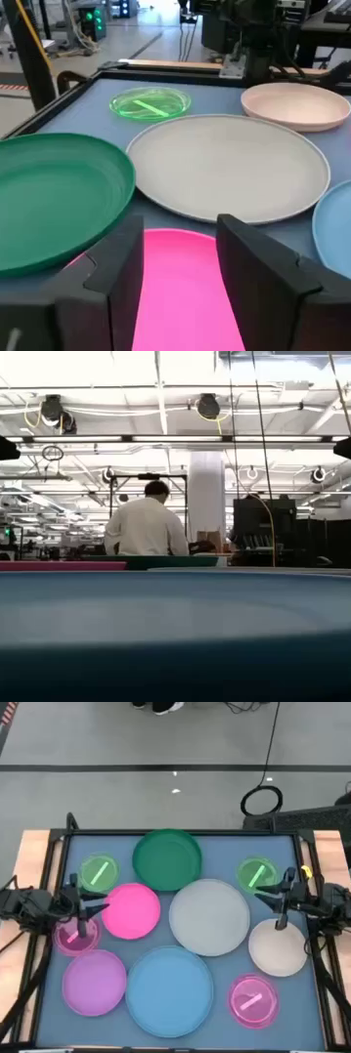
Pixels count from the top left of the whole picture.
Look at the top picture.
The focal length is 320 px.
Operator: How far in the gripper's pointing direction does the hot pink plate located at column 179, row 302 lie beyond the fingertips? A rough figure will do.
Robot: about 11 cm
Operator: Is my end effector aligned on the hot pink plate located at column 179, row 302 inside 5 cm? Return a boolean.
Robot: false
